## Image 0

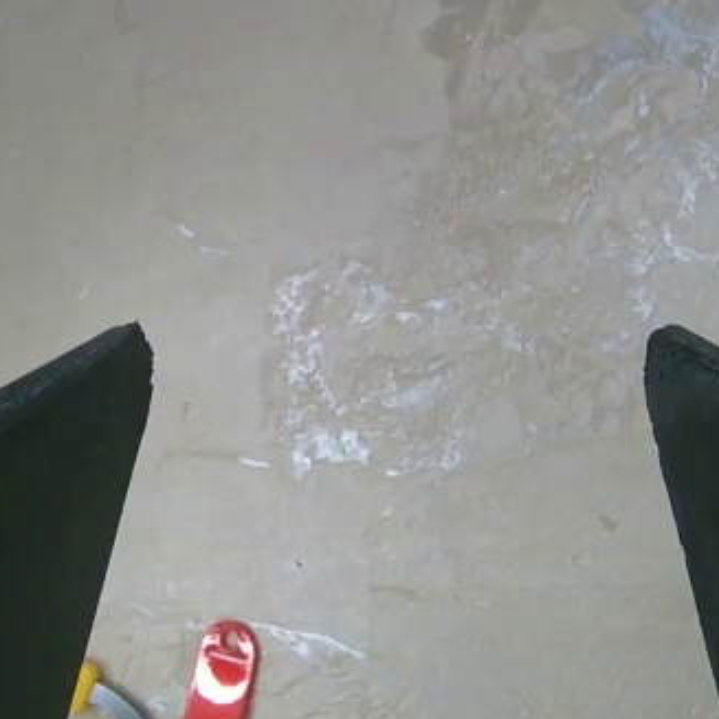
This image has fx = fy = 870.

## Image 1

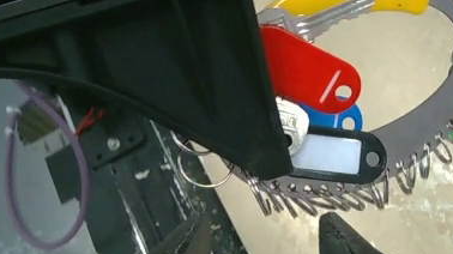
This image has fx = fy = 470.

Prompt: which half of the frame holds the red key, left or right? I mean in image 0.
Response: left

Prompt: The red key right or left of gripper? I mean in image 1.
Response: right

